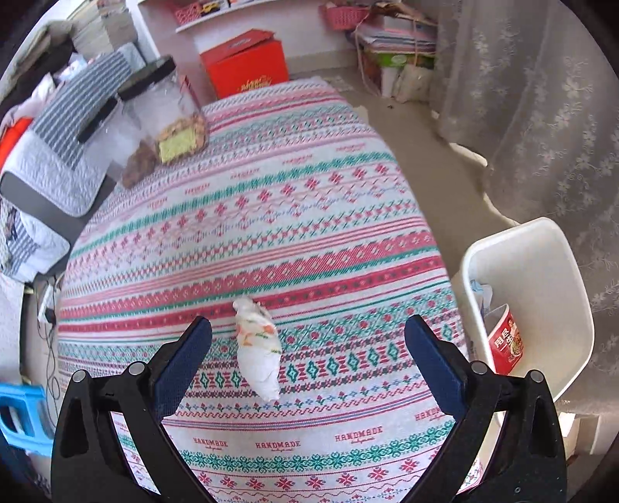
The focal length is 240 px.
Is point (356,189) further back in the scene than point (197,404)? Yes
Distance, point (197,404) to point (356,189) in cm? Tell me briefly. I get 28.4 centimeters.
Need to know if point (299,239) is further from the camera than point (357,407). Yes
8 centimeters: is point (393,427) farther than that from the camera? Yes
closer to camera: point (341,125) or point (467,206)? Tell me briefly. That's point (341,125).
